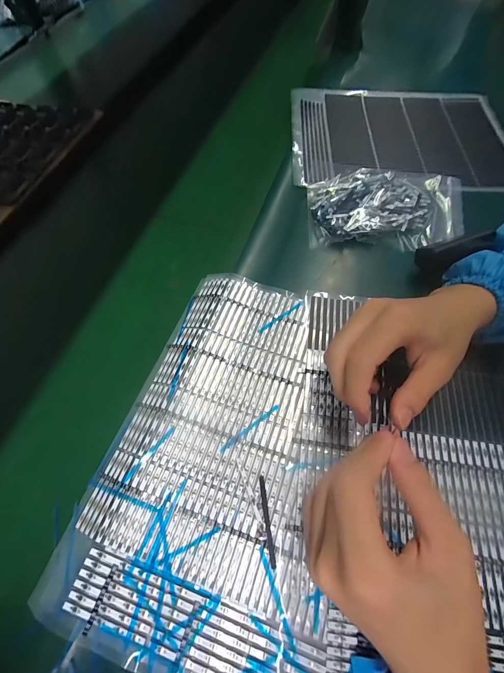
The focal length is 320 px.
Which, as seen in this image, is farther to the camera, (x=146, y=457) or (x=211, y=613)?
(x=146, y=457)

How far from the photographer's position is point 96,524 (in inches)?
9.35

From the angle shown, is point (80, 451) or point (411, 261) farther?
point (80, 451)

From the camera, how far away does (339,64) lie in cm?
61.1

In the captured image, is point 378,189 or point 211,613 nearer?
point 211,613

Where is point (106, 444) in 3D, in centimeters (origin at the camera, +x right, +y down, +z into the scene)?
(-23.3, 17.3, 50.6)

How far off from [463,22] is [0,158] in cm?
102.5

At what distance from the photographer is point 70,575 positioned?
221 mm

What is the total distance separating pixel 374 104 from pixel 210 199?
32.9 cm

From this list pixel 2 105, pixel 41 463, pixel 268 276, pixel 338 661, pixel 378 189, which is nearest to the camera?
pixel 338 661

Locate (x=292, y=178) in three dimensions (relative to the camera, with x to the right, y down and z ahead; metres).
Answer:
(0.053, -0.209, 0.422)

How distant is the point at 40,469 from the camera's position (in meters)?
0.452

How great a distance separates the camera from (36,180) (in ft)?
1.455

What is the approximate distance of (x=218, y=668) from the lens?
0.201 metres

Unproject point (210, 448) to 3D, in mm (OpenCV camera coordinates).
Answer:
(-35, 94, 263)

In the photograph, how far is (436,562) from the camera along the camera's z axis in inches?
6.44

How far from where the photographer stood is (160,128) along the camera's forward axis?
797mm

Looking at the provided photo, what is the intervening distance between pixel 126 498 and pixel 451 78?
1105mm

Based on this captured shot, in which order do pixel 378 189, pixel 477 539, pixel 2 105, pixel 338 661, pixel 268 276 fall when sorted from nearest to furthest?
pixel 338 661 → pixel 477 539 → pixel 268 276 → pixel 378 189 → pixel 2 105

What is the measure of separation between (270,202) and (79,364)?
0.402 metres

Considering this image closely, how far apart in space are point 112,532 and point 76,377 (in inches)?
14.07

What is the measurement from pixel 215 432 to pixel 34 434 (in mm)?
360

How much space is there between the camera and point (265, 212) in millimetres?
405
